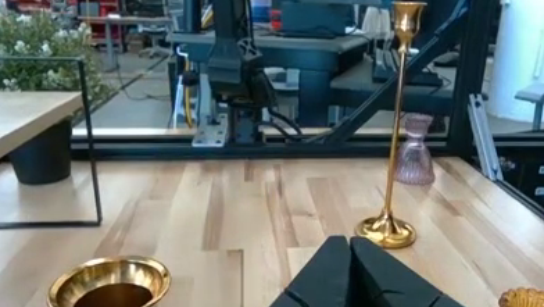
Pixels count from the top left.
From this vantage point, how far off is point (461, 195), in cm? About 59.5 centimeters.
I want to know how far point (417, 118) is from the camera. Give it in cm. About 64.3 centimeters.
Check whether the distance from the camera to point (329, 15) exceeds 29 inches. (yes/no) Yes.
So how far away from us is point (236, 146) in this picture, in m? About 0.730 meters.
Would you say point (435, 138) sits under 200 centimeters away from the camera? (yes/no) Yes.
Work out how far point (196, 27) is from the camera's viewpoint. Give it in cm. About 119.8 centimeters.
